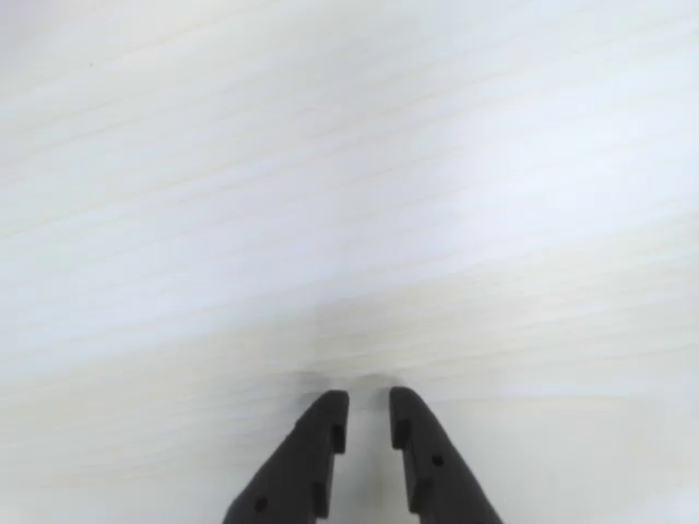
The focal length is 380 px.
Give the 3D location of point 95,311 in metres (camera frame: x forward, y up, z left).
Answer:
(0.140, -0.009, 0.082)

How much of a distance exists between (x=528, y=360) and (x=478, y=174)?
2.38 inches

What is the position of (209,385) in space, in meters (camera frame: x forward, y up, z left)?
(0.134, -0.035, 0.039)

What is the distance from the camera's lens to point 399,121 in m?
0.122

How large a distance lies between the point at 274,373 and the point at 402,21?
0.122 m

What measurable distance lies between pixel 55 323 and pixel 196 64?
0.107m

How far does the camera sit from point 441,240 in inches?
4.78

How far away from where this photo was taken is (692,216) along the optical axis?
0.111 m

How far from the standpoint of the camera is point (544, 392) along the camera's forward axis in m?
0.119

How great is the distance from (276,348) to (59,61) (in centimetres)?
13.3

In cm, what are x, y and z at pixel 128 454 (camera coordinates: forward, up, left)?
(14.0, -6.2, 7.0)

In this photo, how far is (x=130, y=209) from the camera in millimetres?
137

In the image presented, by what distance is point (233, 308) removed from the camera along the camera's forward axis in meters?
0.132

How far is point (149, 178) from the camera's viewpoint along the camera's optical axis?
13.5cm

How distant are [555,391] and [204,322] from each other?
4.60 inches

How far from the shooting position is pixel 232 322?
13.2 cm

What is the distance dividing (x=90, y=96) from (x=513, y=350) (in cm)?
17.0

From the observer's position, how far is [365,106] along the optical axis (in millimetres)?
123
